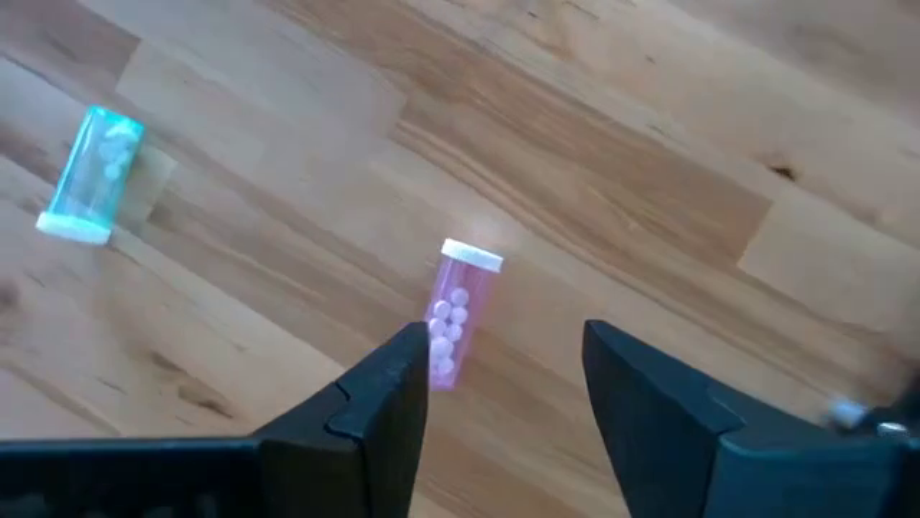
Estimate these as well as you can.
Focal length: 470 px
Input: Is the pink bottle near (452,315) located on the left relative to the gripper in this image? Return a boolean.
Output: true
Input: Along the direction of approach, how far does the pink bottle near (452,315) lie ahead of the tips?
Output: I'd say 0.098 meters.
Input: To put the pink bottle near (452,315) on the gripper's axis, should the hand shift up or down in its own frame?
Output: It's down.
